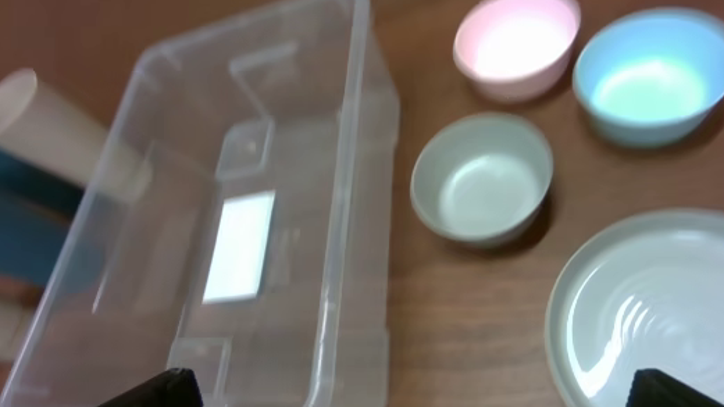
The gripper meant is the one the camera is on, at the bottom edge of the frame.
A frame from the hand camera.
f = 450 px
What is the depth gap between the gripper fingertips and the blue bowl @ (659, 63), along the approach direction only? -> About 14.6 in, forward only.
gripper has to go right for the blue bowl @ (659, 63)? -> yes
